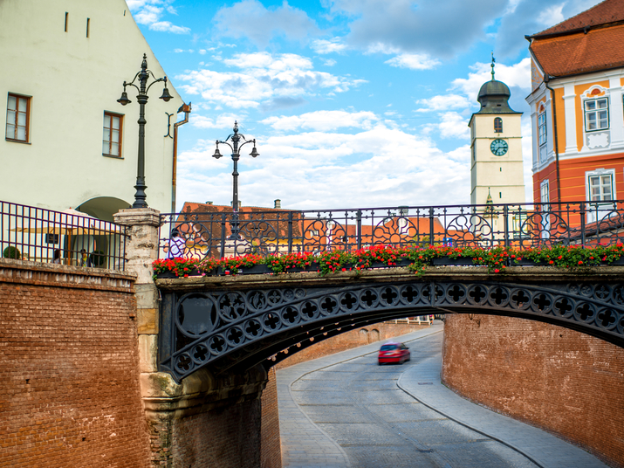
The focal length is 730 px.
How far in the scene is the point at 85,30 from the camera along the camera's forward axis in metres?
22.2

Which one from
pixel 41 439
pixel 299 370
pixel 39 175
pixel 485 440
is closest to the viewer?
pixel 41 439

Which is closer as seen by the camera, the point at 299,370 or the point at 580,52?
the point at 580,52

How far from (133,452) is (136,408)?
2.60ft

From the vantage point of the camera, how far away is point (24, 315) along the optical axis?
37.1 feet

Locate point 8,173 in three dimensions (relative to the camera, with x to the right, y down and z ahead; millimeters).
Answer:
(-8374, -1673, 20261)

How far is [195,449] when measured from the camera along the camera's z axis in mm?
14569

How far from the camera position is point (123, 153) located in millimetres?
22725

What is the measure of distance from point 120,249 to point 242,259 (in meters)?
2.70

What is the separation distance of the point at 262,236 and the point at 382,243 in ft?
7.82

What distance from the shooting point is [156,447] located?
13585mm

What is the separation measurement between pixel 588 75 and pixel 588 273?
2086cm

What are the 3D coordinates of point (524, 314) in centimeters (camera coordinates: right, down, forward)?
(396, 150, 1349)

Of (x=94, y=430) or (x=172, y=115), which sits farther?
(x=172, y=115)

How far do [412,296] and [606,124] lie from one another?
20252mm

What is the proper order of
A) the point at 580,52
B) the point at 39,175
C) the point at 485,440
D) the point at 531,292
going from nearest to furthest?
the point at 531,292, the point at 39,175, the point at 485,440, the point at 580,52

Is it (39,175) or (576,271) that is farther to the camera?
(39,175)

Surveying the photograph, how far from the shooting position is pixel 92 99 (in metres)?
22.1

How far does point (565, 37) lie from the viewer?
3339 cm

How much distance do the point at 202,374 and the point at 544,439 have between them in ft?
52.2

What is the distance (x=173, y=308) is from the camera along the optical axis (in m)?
14.0

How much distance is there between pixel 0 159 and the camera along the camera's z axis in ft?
66.0

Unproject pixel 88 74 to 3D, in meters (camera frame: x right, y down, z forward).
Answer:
(-6.74, -4.81, 22.10)
